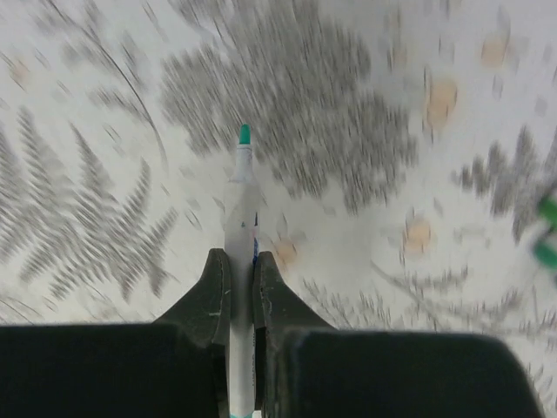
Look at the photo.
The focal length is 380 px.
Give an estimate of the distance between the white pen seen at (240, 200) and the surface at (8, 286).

roughly 17.1 cm

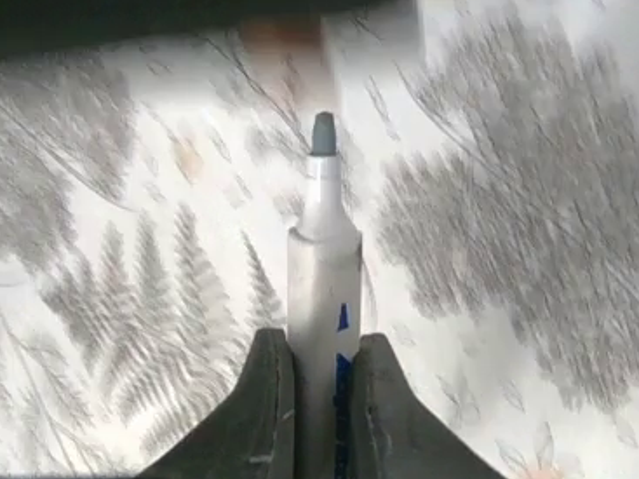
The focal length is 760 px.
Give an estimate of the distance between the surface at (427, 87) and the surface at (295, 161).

roughly 5.2 cm

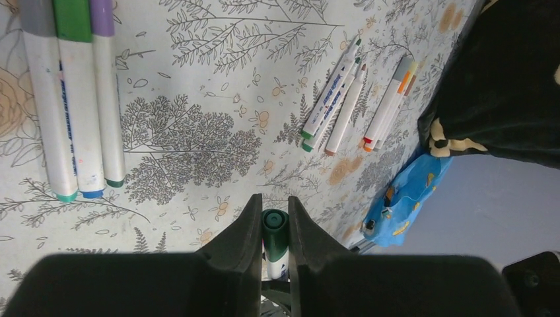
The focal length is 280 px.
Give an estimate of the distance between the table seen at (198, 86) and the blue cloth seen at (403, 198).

roughly 51.9 cm

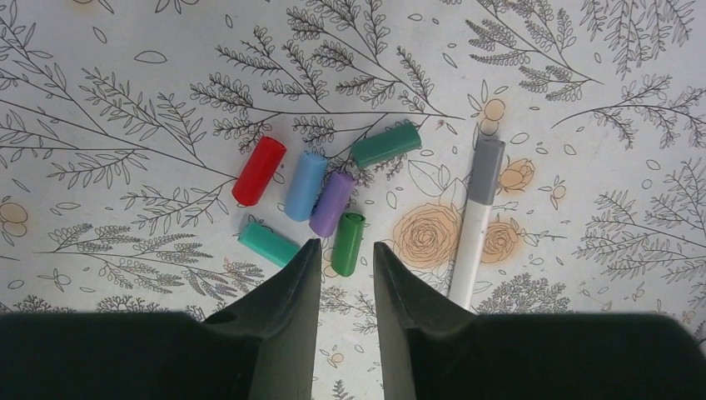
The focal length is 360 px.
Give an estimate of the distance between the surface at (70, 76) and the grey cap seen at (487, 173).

roughly 18.1 cm

